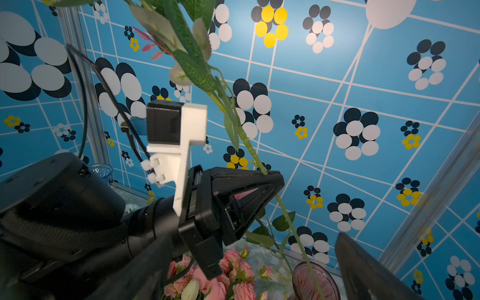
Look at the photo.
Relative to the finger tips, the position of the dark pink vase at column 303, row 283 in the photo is lower.
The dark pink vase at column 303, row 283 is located 383 mm from the end effector's fingertips.
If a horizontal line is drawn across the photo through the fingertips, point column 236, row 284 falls below it.
